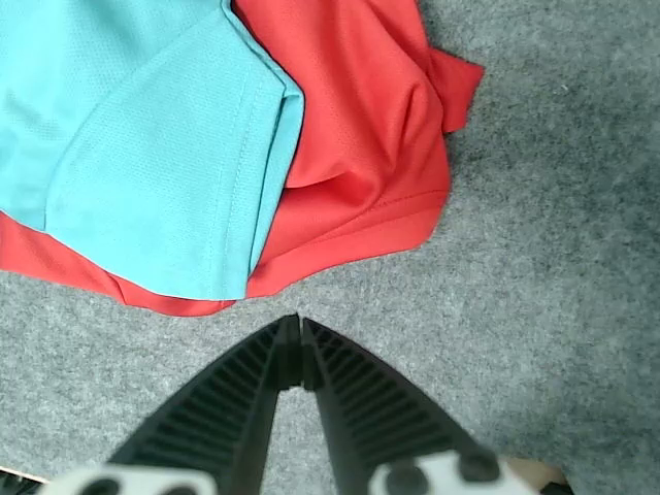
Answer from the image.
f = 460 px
Prompt: Tell me how far into the scene the spot at 615,291 sits, measured from the camera. Tell me briefly.
Response: Relative to the camera, the spot at 615,291 sits at a depth of 23.4 centimetres.

Prompt: Determine whether the red shirt seen at 361,135 is positioned farther from the camera than the spot at 420,279. True or false?
Response: false

Prompt: Distance of the spot at 9,47 from camera < 10 centimetres? True or false?
Response: false

Prompt: In this picture, how far from the camera is the teal shirt seen at 135,155? Tell me briefly.
Response: In this image, the depth of the teal shirt seen at 135,155 is roughly 18.6 centimetres.

Prompt: At what distance from the camera does the spot at 548,480 appear? Tell me briefly.
Response: Relative to the camera, the spot at 548,480 sits at a depth of 25.5 centimetres.

